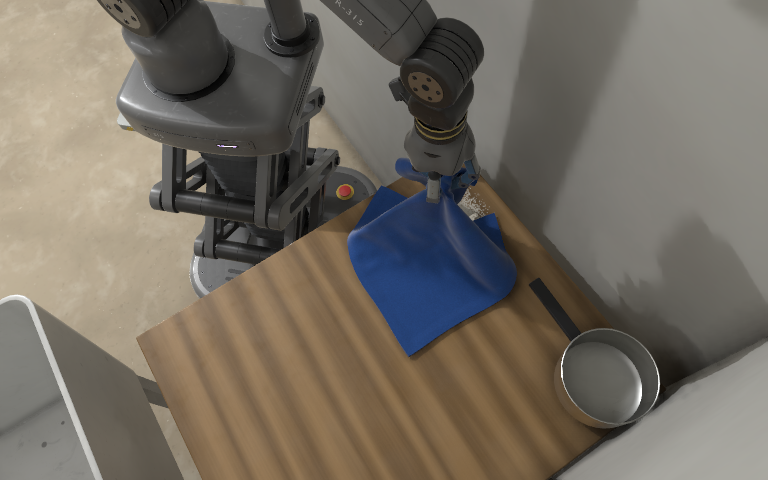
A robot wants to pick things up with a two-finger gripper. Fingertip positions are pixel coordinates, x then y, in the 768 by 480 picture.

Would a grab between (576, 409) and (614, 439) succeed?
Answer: No

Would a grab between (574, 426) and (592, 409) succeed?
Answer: Yes

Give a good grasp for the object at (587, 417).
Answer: [[560, 419], [580, 395]]

